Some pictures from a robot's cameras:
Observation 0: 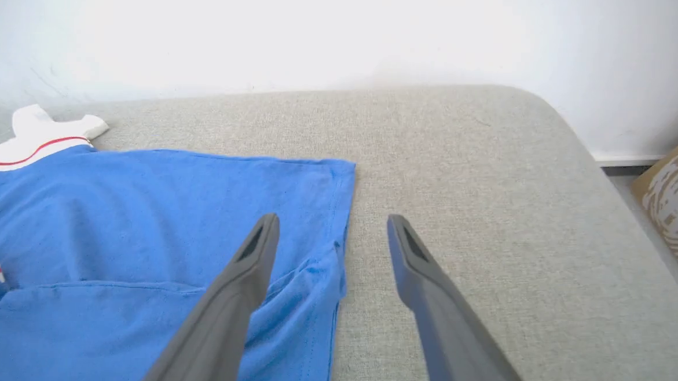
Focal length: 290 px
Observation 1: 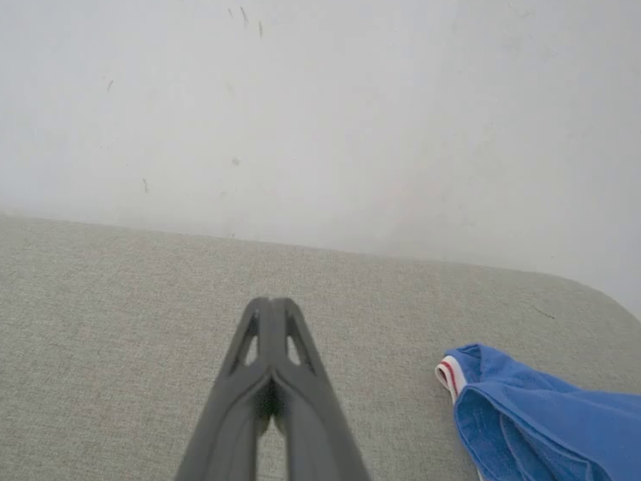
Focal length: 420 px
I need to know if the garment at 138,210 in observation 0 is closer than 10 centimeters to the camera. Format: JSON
{"estimate": false}
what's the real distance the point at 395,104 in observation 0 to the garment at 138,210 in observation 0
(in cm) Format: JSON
{"estimate_cm": 30.7}
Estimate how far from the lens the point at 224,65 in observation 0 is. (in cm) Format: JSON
{"estimate_cm": 49.0}
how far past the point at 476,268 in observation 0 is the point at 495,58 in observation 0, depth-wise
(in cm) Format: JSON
{"estimate_cm": 25.6}
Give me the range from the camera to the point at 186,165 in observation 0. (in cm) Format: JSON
{"estimate_cm": 29.0}
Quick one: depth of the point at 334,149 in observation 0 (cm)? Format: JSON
{"estimate_cm": 30.8}
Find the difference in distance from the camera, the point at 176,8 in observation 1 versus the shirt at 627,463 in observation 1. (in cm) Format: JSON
{"estimate_cm": 25.5}
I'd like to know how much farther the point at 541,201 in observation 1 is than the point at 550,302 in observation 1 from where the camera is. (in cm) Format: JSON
{"estimate_cm": 13.2}
